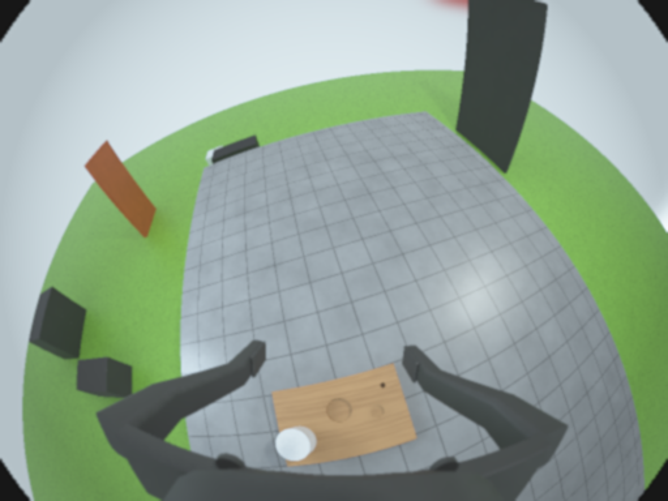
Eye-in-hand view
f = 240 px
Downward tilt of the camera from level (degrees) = 54
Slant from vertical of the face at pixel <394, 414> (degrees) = 90
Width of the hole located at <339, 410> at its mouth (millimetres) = 31
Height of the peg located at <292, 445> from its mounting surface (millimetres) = 35
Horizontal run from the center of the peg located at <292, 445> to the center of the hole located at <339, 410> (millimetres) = 64
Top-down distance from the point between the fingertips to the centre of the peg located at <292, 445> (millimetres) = 103
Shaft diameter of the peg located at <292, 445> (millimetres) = 39
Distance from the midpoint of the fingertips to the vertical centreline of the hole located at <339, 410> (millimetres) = 41
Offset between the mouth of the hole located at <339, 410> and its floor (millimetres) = 6
